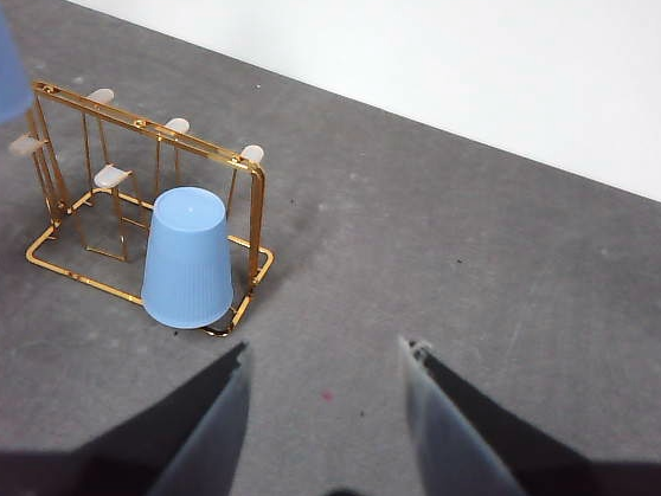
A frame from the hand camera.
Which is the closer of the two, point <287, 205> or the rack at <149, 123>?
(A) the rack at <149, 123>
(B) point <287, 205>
(A)

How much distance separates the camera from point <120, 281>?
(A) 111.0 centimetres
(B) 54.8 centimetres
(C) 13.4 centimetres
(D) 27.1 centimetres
(B)

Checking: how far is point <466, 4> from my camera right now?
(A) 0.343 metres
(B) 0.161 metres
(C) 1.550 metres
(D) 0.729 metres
(D)

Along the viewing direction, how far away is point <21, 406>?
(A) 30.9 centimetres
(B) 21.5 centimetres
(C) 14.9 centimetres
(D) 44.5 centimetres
(D)

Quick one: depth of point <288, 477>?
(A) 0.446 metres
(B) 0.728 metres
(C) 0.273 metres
(A)

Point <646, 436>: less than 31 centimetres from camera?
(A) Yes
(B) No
(B)

